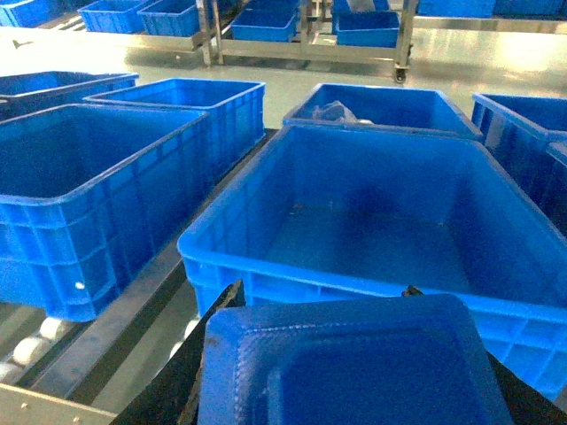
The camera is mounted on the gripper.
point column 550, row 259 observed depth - 12 inches
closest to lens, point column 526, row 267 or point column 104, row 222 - Point column 526, row 267
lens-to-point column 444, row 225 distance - 25 inches
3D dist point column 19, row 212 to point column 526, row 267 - 20 inches
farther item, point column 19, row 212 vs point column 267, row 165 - Point column 267, row 165
